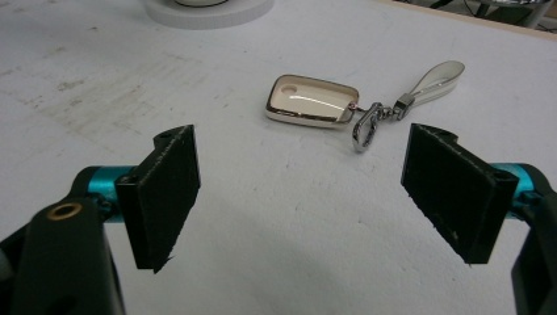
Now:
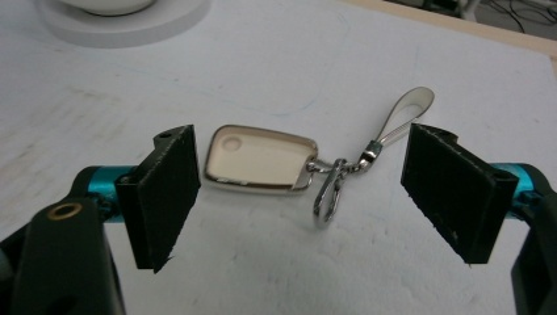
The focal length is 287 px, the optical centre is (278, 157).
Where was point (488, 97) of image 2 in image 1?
[519, 77]
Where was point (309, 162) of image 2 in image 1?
[351, 104]
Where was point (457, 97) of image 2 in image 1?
[488, 75]
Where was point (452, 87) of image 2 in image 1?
[484, 68]
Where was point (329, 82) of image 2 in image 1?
[371, 59]
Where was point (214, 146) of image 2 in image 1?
[275, 89]
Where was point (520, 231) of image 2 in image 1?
hidden
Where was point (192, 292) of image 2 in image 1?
[254, 182]
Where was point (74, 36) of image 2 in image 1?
[169, 19]
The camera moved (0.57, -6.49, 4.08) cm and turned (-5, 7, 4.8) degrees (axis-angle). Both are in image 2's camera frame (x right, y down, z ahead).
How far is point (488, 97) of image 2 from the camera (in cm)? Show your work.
Same point in image 1: (519, 77)
Lens distortion: small
Corrected for the turn = (519, 77) rotated by (5, -7, -4.8) degrees = (463, 40)
Shift in y = 40 - 97 = -57 px
Pixels from centre = 40 - 157 = -117 px
Depth = (focal length * move down - pixels from centre * move ahead) / shift = (287 * (-6.49) - (-117) * 4.08) / (-57) = (-1862.63 - (-477.36)) / (-57) = -1385.27 / (-57) = 24.3 cm
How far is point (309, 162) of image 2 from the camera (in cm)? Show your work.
Same point in image 1: (351, 104)
Lens distortion: small
Corrected for the turn = (351, 104) rotated by (5, -7, -4.8) degrees = (310, 75)
Shift in y = 75 - 162 = -87 px
Pixels from centre = 75 - 157 = -82 px
Depth = (focal length * move down - pixels from centre * move ahead) / shift = (287 * (-6.49) - (-82) * 4.08) / (-87) = (-1862.63 - (-334.56)) / (-87) = -1528.07 / (-87) = 17.6 cm
